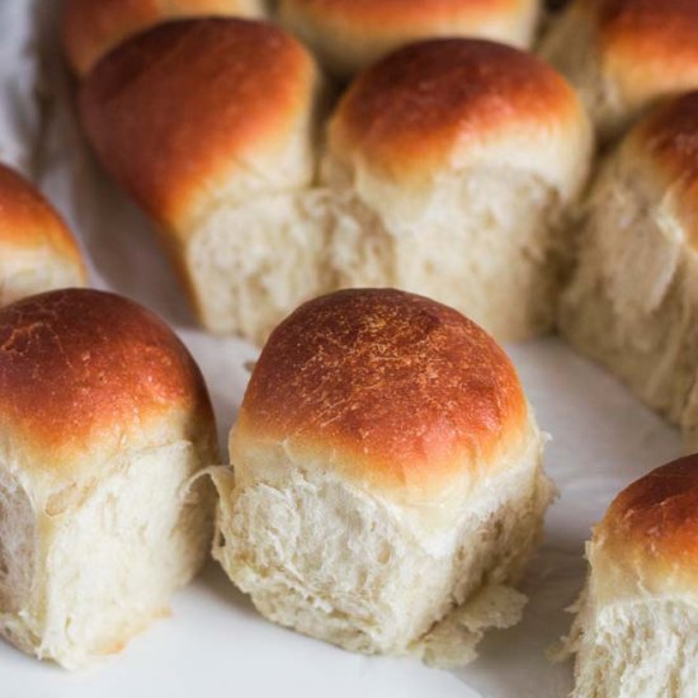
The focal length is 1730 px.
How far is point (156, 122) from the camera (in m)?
0.40
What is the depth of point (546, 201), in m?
0.40
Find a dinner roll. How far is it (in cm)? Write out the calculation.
Location: (383, 477)
Edges: (366, 289), (399, 652)
Apparent size = √((399 − 366)² + (652 − 289)²) = 364 px
True size ≈ 6.8 cm
Depth = focal length × true size / apparent size = 1730 × 6.8 / 364 = 32.3 cm
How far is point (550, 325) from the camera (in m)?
0.42
